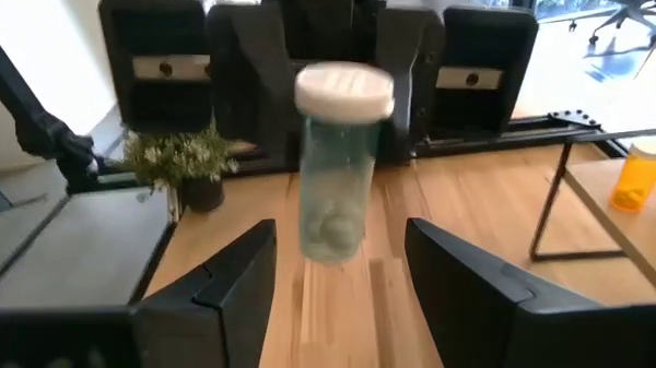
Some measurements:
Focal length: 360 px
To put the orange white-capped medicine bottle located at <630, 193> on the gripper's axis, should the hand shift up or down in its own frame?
Down.

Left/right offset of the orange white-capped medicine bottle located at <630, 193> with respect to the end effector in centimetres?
Right 26 cm.

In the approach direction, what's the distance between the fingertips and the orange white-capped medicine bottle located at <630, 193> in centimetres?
18 cm.

